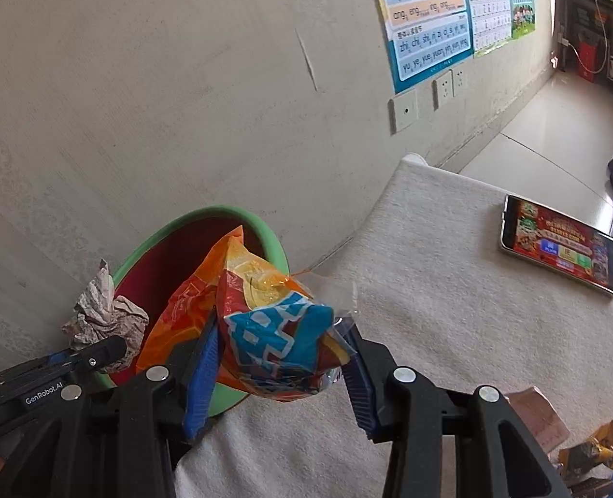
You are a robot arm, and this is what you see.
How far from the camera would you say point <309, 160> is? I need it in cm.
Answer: That's 53.1 centimetres.
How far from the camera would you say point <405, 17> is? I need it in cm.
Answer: That's 44.6 centimetres.
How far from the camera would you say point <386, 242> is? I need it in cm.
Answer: That's 28.3 centimetres.
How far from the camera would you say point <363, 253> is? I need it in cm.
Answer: That's 28.2 centimetres.
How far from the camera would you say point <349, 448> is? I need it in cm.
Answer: That's 18.4 centimetres.
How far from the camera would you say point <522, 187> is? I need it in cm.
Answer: That's 79.9 centimetres.
